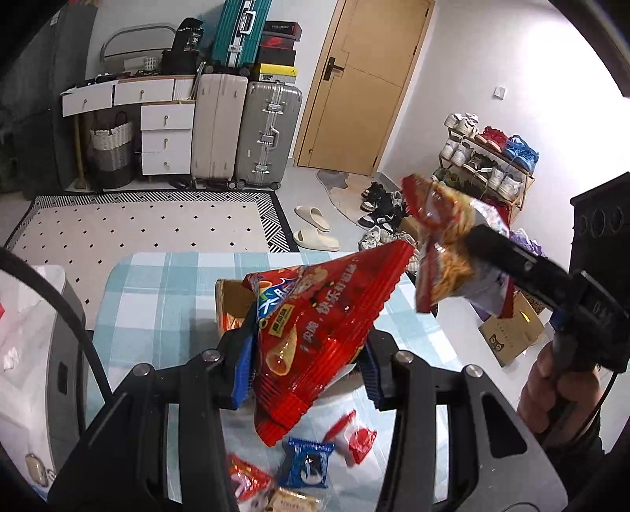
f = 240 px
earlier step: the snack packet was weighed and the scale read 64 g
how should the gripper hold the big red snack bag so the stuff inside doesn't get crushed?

gently, with a light squeeze

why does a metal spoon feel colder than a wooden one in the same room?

metal conducts heat away from your hand faster than wood does.

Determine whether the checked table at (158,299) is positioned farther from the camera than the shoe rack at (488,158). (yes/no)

no

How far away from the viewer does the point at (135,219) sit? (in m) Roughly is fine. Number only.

1.2

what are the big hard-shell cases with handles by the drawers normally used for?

packing clothes for travel

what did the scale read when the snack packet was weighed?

the scale read 64 g.

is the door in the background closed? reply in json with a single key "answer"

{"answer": "yes"}

